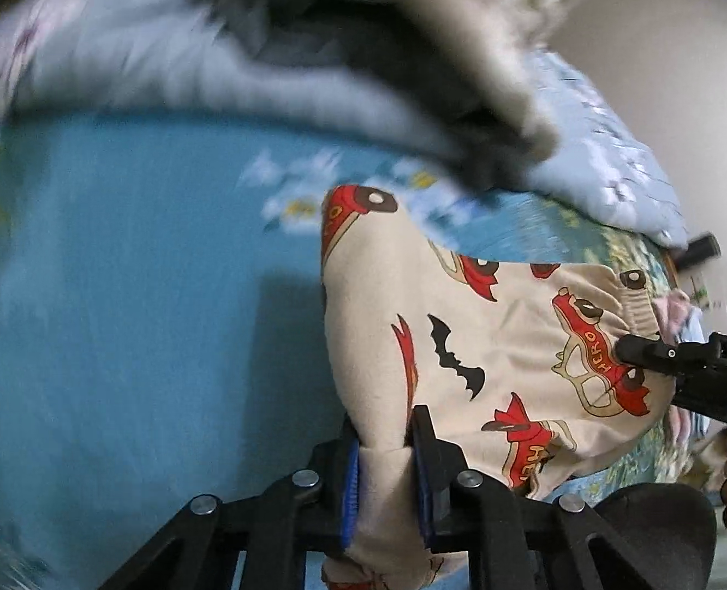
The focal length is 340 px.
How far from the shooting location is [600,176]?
50.3 cm

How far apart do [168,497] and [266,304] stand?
137 mm

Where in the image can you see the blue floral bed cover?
(131, 296)

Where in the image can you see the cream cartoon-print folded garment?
[486,345]

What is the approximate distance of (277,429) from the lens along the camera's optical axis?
0.607 feet

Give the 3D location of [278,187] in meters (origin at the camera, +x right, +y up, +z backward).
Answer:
(-0.068, 0.087, -0.253)

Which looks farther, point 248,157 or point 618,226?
point 618,226

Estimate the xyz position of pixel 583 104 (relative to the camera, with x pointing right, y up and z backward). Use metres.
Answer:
(0.722, 0.668, -0.815)

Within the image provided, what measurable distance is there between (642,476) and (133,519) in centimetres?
63.8

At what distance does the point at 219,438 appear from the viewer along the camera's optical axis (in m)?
0.168

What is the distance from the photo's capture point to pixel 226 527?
0.058 meters

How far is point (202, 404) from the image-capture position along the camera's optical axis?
172 mm

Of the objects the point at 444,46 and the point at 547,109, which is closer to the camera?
the point at 444,46

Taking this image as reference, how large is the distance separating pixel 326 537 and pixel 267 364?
0.149m

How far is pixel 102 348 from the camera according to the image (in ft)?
0.508

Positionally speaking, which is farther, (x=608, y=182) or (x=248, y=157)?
(x=608, y=182)

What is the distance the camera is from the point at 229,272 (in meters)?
0.211

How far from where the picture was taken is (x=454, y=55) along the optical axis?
0.819 feet

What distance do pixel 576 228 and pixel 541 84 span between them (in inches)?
18.04
